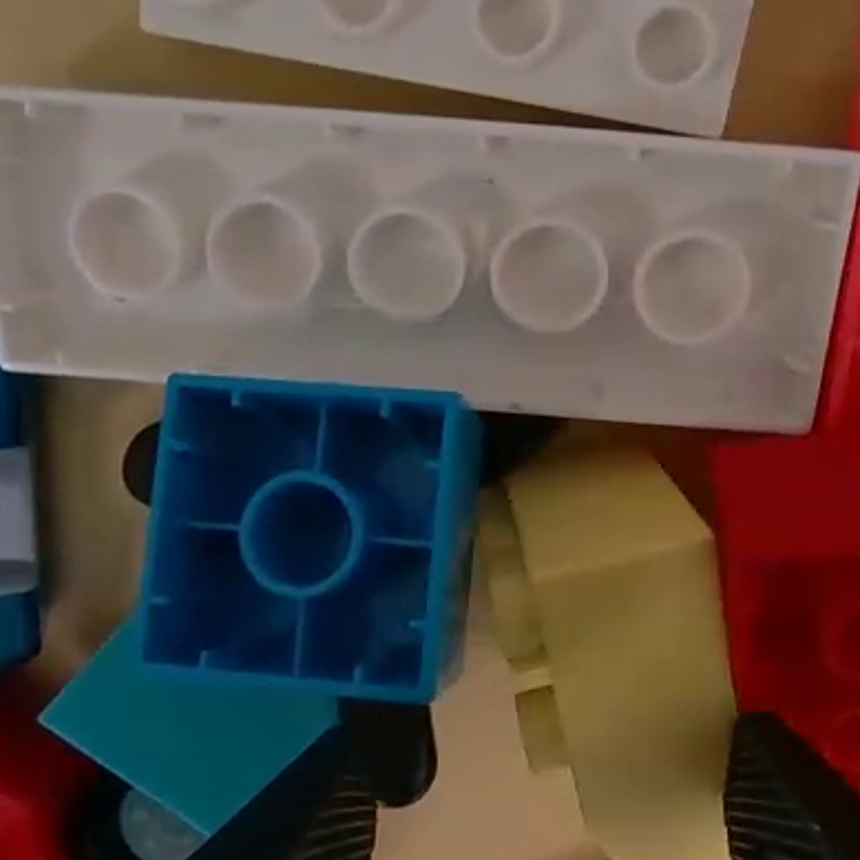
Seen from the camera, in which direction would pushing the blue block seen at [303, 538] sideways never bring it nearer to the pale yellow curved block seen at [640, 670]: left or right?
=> Left
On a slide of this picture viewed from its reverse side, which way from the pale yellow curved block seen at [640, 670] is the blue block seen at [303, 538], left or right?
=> Right
